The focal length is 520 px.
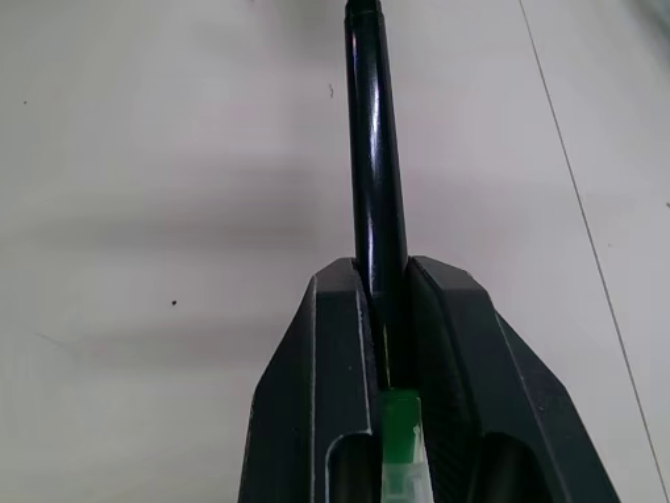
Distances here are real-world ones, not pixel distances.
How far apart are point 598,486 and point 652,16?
43.8 cm

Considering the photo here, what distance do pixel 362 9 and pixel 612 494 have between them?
0.10m

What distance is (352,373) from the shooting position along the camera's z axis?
0.213ft

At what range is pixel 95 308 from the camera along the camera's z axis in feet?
0.56

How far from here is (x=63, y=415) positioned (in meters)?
0.15

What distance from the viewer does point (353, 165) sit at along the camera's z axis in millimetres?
104

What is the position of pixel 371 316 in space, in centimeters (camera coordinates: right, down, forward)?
(0.6, 1.1, 9.0)

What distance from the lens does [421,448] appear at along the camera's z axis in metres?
0.09

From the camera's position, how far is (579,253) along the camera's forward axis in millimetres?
302

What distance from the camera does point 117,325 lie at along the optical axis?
0.17 metres

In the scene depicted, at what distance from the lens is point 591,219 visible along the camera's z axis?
1.030ft

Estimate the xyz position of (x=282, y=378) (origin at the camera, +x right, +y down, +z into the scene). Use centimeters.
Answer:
(-0.7, 1.6, 6.6)

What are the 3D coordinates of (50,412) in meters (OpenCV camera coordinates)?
(-0.087, 0.050, 0.154)

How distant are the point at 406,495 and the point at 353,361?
3.4cm

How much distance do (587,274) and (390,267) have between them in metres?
0.24

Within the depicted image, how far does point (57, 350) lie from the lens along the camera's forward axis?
160 millimetres
